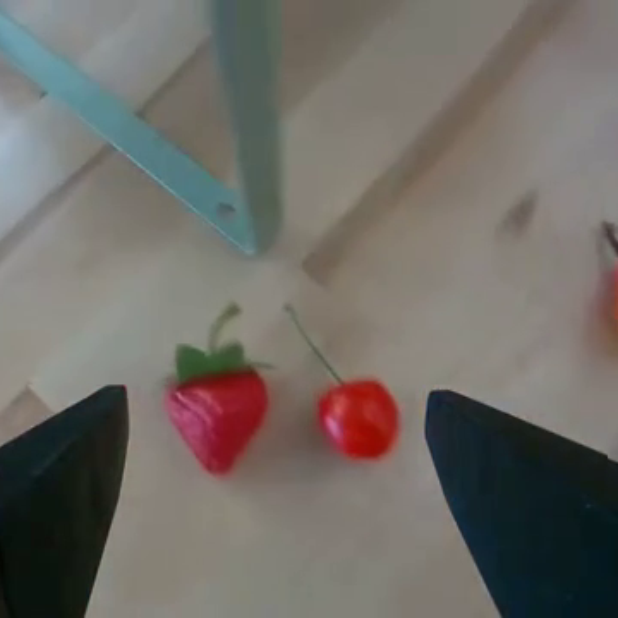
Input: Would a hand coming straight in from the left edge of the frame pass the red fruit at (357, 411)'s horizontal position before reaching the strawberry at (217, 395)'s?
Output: No.
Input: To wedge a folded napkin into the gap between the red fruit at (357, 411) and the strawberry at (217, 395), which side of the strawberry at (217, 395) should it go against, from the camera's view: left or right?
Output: Right.
